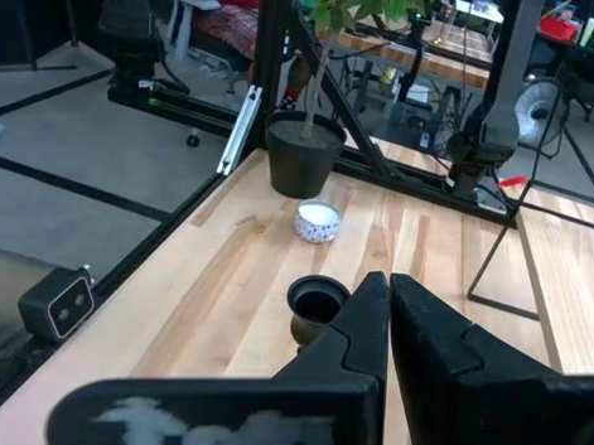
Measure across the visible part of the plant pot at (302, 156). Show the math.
Actual size ≈ 10.0 cm
Edges: (266, 138), (331, 169)
Size in pixels = sqrt((331 - 266)^2 + (169 - 138)^2) = 72 px
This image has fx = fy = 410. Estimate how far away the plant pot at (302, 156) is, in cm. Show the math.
Distance = focal length * actual size / size in pixels = 410 * 10.0 / 72 = 56.9 cm
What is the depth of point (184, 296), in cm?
43.3
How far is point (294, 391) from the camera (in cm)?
3.6
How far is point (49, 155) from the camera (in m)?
1.881
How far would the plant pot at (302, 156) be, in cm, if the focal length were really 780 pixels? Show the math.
Distance = focal length * actual size / size in pixels = 780 * 10.0 / 72 = 108.3 cm
